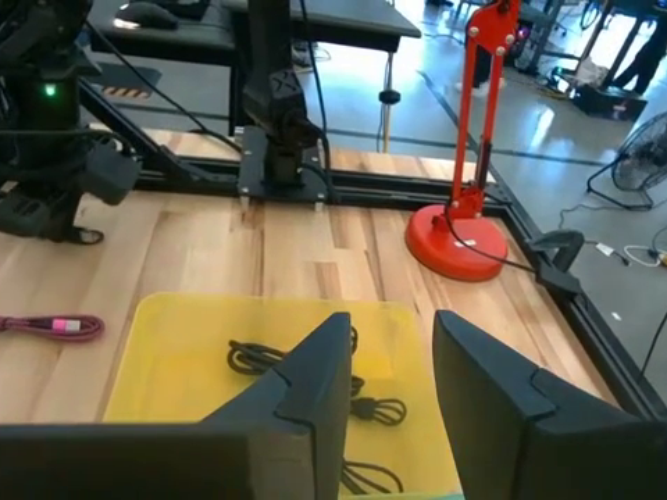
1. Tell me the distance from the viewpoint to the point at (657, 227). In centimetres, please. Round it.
259 centimetres
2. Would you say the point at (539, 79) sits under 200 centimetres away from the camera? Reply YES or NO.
NO
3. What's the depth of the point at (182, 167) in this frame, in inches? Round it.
25 inches
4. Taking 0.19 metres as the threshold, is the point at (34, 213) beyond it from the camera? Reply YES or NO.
YES
